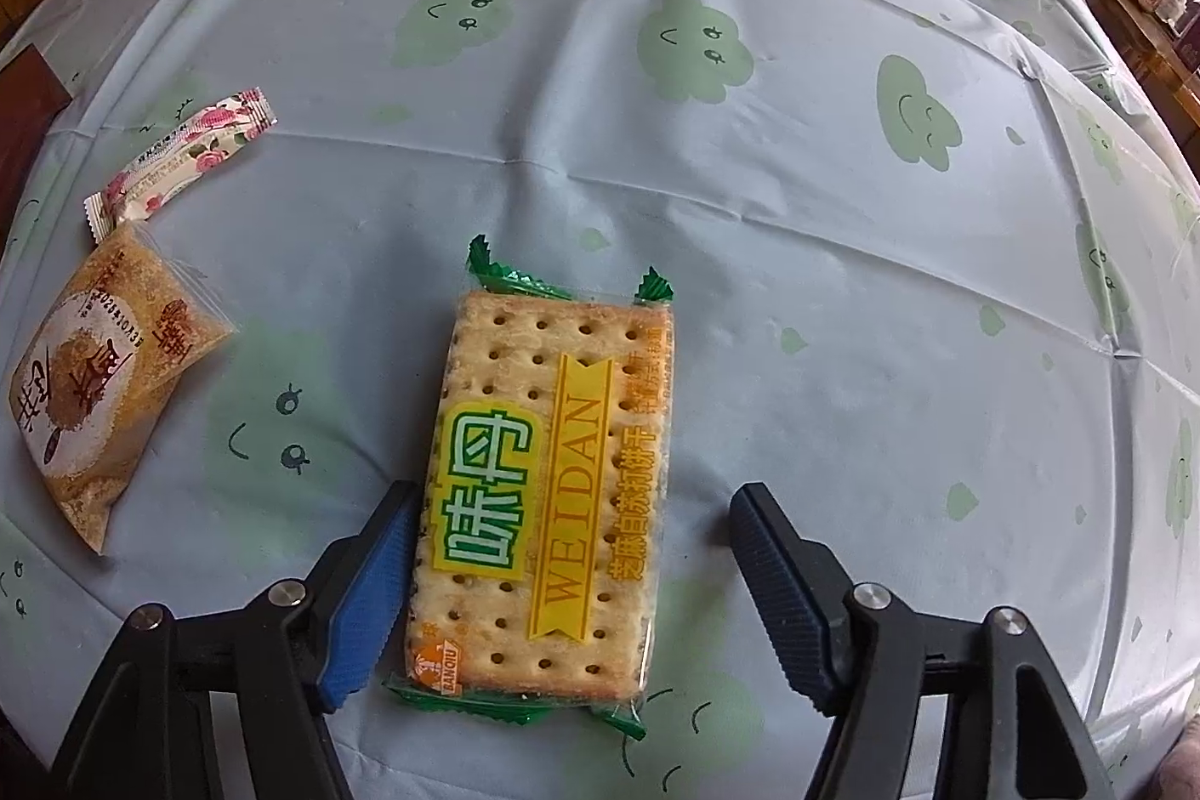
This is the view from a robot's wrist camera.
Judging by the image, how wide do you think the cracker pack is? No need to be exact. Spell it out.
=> Forty-six millimetres.
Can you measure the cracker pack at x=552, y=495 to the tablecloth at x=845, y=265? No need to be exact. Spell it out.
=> One hundred seven millimetres.
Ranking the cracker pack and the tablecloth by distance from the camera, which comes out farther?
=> The tablecloth.
